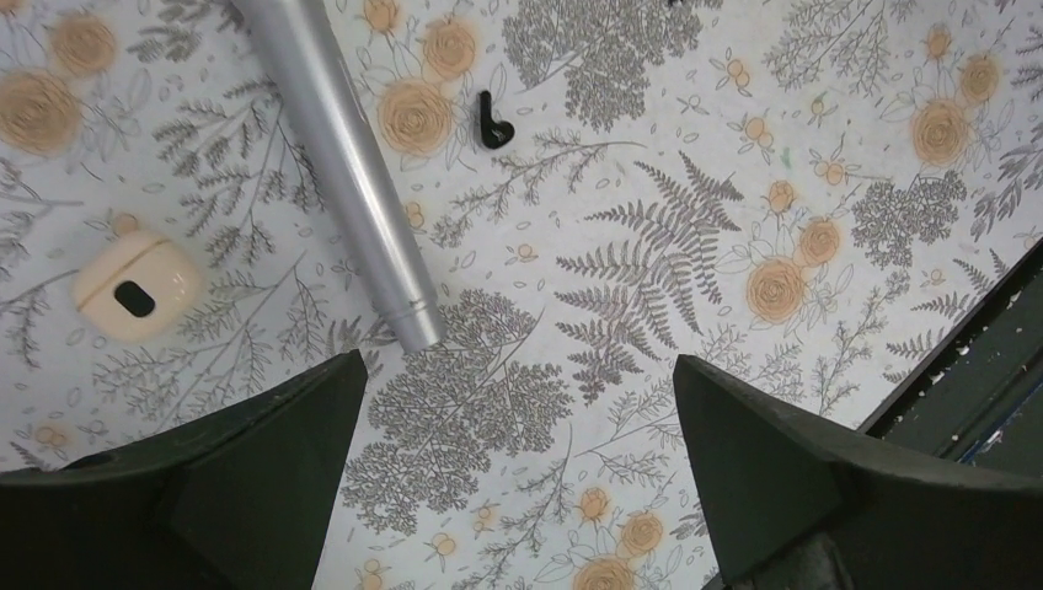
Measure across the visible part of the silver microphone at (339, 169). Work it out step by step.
True size ≈ 3.2 cm
Opposite edges: (318, 179), (379, 152)
Size in the image = sqrt((379 - 318)^2 + (179 - 152)^2) = 67 px
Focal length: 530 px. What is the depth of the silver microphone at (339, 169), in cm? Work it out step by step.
Distance from the camera = focal length * true size / size in the image = 530 * 3.2 / 67 = 25.3 cm
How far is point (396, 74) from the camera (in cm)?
27.8
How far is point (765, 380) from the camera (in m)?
0.334
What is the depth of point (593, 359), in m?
0.314
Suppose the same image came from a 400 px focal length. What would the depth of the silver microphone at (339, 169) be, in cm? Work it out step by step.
Distance from the camera = focal length * true size / size in the image = 400 * 3.2 / 67 = 19.1 cm
